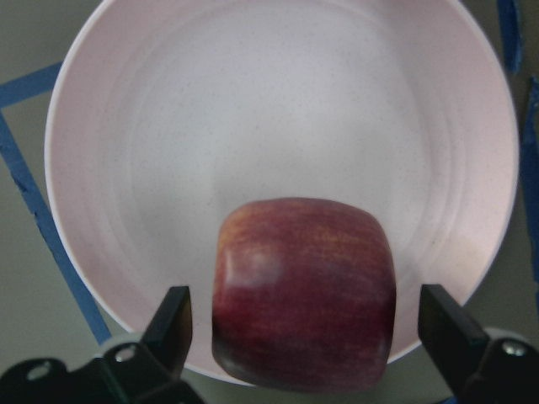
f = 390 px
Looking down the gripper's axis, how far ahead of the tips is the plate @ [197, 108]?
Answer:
Roughly 3.2 centimeters ahead of the tips.
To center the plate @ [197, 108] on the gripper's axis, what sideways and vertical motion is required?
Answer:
It's 4.7 centimeters to the left and 7.4 centimeters up in the gripper's frame.
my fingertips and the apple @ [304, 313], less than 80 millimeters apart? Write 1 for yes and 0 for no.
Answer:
1
